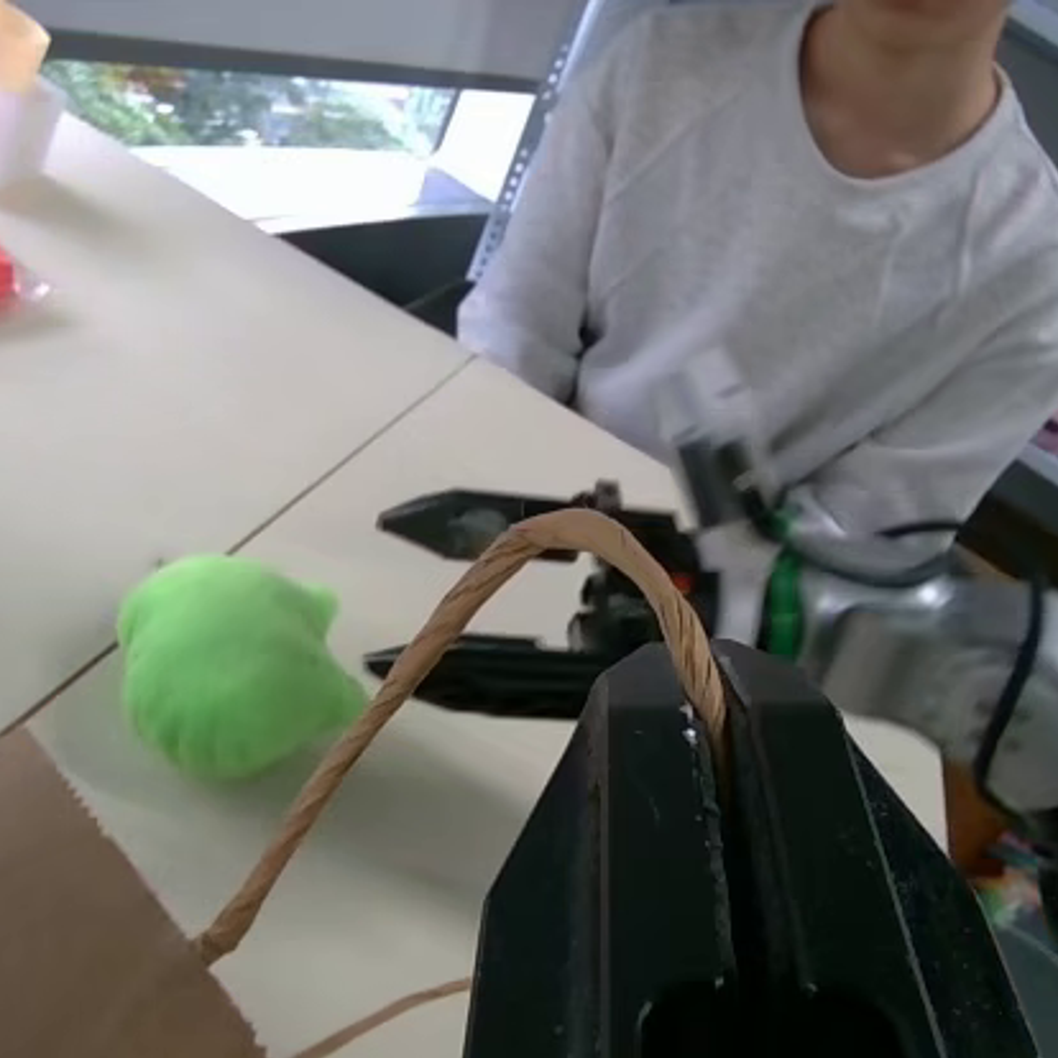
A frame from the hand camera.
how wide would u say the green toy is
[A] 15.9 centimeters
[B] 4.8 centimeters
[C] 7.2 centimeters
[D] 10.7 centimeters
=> C
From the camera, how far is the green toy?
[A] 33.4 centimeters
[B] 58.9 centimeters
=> A
